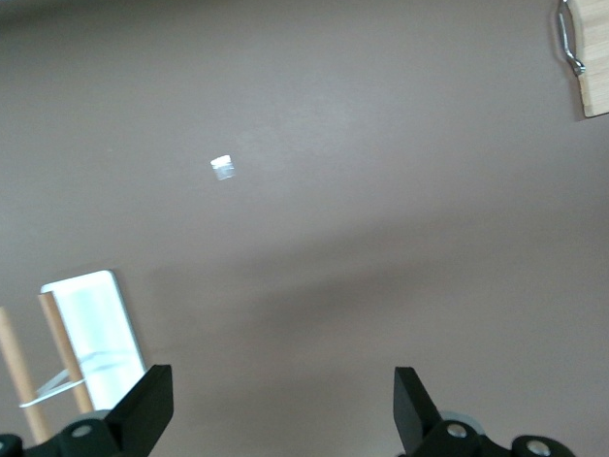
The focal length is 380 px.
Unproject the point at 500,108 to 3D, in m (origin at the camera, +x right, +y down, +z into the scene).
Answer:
(0.276, -0.169, 0.524)

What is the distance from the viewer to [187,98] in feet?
1.73

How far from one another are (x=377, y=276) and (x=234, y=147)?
27.8 centimetres

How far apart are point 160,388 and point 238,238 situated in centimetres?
41.6

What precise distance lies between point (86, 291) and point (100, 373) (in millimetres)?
129

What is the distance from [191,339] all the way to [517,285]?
497 millimetres

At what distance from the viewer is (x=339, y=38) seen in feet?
1.69

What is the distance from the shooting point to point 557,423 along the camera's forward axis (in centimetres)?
58.0

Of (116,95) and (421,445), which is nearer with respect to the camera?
(421,445)

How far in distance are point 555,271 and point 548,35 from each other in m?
0.33

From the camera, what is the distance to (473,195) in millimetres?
539

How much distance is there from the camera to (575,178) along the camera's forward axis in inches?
21.03

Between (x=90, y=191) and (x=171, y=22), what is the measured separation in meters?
0.26

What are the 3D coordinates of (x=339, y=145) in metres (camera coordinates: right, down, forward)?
(0.050, -0.118, 0.532)

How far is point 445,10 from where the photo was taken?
509 mm

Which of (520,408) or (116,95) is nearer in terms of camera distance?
(116,95)

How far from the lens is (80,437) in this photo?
10.1 cm

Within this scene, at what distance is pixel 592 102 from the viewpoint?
1.705ft

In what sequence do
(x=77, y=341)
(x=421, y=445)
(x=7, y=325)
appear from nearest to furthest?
(x=421, y=445), (x=7, y=325), (x=77, y=341)

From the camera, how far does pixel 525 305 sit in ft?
1.83

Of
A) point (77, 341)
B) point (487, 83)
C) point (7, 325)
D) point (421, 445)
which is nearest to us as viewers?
point (421, 445)

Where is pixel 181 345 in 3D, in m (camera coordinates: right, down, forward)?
(-0.187, 0.179, 0.570)

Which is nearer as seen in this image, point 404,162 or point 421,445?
point 421,445
